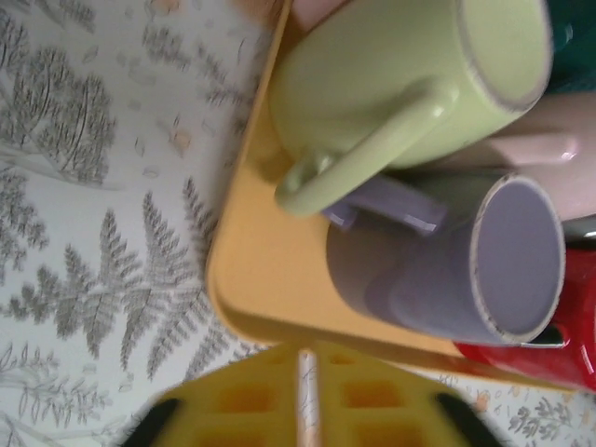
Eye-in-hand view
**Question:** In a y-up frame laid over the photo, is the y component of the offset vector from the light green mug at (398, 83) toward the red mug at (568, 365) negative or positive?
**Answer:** negative

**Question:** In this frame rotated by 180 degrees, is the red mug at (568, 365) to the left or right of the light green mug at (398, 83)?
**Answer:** left

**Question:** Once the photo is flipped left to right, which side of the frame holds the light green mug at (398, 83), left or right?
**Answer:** left

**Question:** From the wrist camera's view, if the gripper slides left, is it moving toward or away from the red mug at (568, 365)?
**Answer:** away from

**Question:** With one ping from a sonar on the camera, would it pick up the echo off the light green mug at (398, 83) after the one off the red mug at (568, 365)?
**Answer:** no

